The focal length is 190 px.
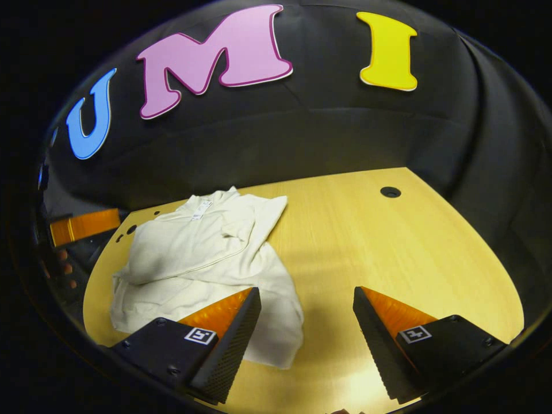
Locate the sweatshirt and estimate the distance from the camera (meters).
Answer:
[202,264], 0.313 meters

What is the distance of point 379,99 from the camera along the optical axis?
1.048ft

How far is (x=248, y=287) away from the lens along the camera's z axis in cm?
26.1

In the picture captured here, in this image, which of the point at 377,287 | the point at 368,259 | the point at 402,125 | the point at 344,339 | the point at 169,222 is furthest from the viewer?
the point at 169,222

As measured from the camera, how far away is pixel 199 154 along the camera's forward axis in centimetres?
44.4

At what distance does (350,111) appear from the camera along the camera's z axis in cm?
35.6

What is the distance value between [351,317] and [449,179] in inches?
24.35

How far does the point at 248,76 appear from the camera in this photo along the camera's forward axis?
0.284 metres

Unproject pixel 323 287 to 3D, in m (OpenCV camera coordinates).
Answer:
(0.065, 0.132, 0.238)

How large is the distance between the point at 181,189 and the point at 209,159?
17.5cm

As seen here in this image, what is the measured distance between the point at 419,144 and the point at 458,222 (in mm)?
307

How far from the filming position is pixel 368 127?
388 mm

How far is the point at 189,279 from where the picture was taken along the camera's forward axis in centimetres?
30.1

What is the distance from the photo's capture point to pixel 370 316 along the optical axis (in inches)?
3.28

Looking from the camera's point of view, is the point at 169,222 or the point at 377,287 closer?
the point at 377,287

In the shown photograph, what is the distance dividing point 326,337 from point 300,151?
1.479ft

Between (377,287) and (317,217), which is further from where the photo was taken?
(317,217)

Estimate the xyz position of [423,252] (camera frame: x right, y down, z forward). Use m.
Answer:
(0.250, 0.090, 0.233)
